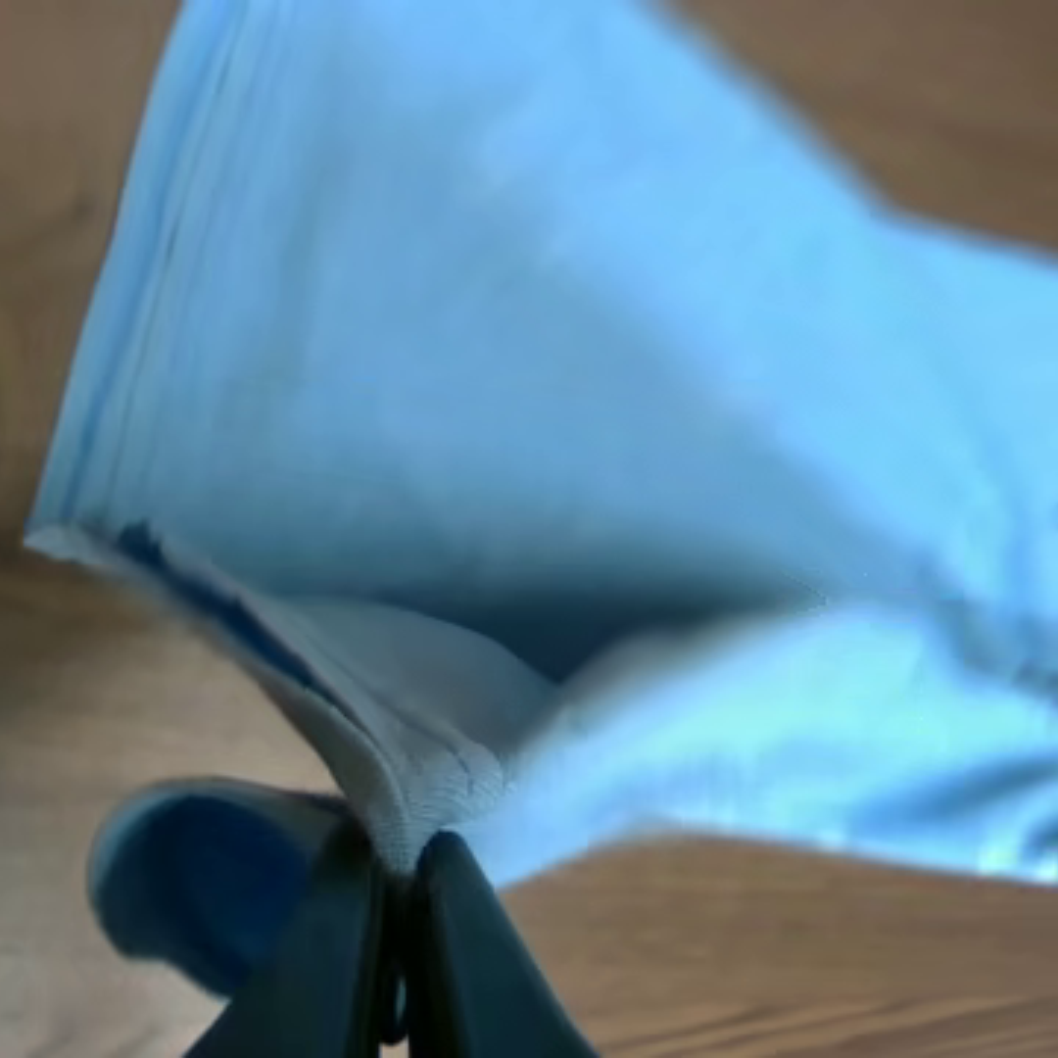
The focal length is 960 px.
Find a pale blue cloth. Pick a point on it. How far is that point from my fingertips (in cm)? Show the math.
Where the fingertips would meet: at (394, 869), depth: about 9.5 cm
Pale blue cloth: at (715, 504), depth: about 37.0 cm
Ahead = object depth - fingertip depth = 37.0 - 9.5 = 27.5 cm
Right of the fingertips: about 12.2 cm
Down from the fingertips: about -4.4 cm
Total distance = sqrt(ahead^2 + right^2 + down^2) = sqrt(27.5^2 + 12.2^2 + (-4.4)^2) = 30.4 cm
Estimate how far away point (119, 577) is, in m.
0.31
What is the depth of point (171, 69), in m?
0.30
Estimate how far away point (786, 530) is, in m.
0.38
